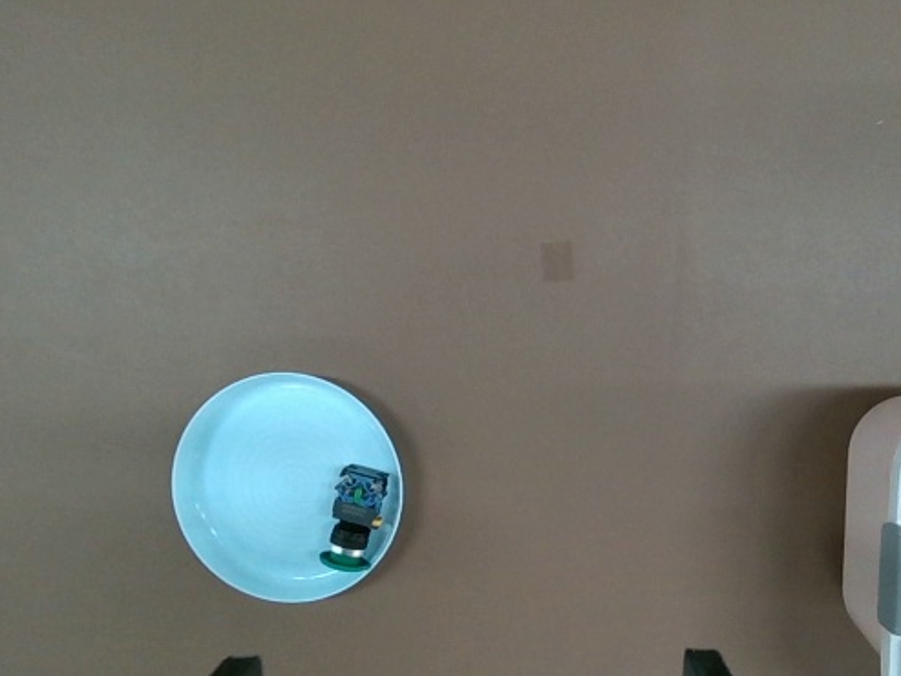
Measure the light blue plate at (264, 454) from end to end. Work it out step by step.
Real span ≈ 18.5 cm
Opposite edges: (172, 487), (402, 487)
Apparent span = 402 - 172 = 230 px
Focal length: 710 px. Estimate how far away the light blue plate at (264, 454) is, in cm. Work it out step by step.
Distance from the camera = focal length * real span / apparent span = 710 * 18.5 / 230 = 57.1 cm
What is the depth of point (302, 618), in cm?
58.5
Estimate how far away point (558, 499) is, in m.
0.567
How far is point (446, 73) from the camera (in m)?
0.537
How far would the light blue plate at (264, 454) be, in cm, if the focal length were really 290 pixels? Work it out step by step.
Distance from the camera = focal length * real span / apparent span = 290 * 18.5 / 230 = 23.3 cm
